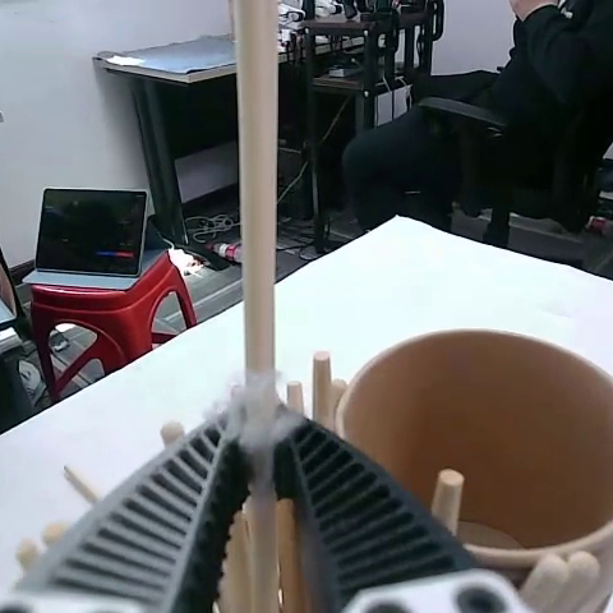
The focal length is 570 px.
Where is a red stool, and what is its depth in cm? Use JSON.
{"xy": [119, 318], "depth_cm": 124.9}
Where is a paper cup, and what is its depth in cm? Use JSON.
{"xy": [551, 443], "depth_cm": 16.9}
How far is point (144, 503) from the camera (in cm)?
9.5
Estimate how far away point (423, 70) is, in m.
2.218
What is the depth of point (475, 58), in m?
2.466
